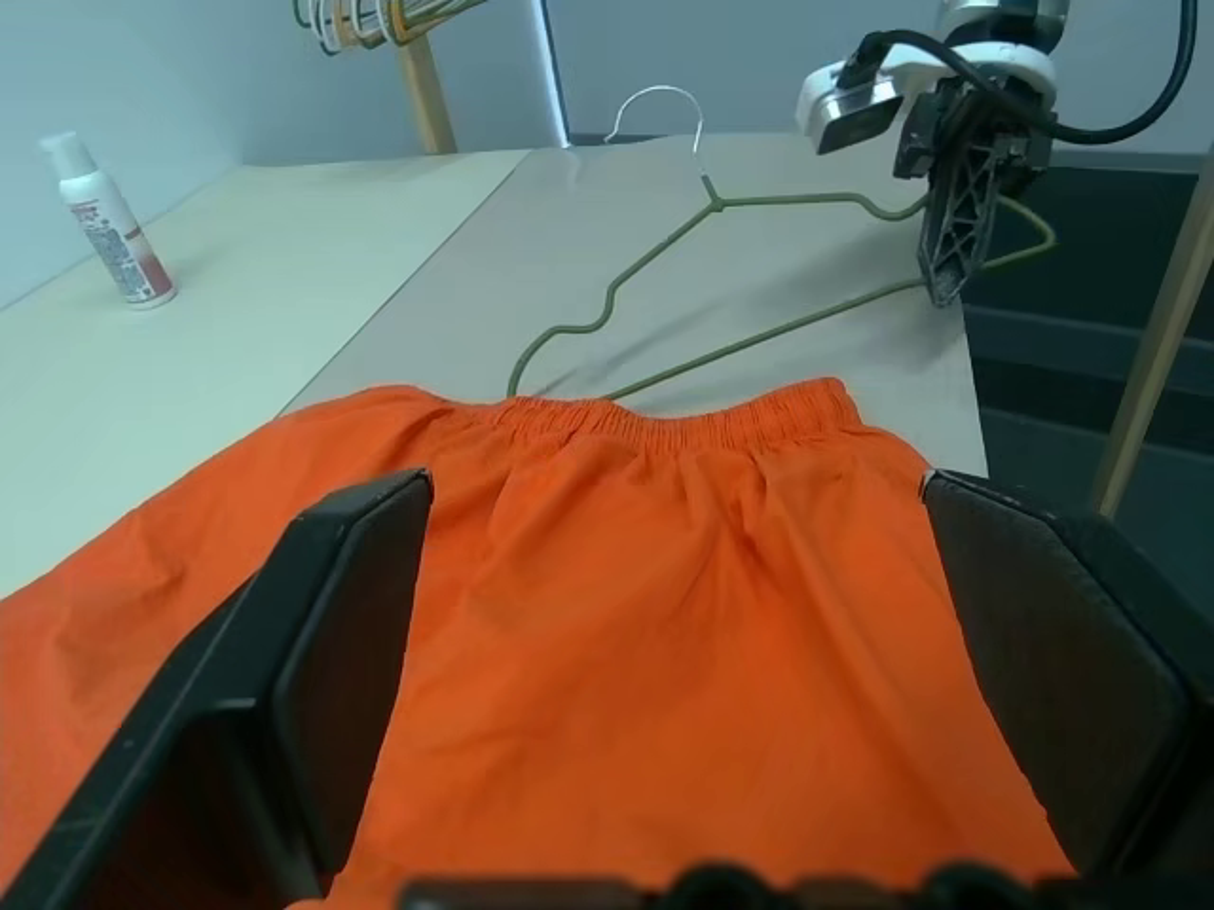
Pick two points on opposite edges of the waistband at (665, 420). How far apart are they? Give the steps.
Real size: about 16.0 cm
Opposite edges: (510, 430), (857, 409)
Apparent size = sqrt((857 - 510)^2 + (430 - 409)^2) = 348 px
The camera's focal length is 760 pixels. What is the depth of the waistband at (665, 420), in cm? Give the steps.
Depth = focal length * real size / apparent size = 760 * 16.0 / 348 = 34.9 cm
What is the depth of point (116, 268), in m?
0.642
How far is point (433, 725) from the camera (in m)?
0.253
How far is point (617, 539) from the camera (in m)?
0.302
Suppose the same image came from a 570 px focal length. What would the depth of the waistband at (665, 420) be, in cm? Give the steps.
Depth = focal length * real size / apparent size = 570 * 16.0 / 348 = 26.2 cm
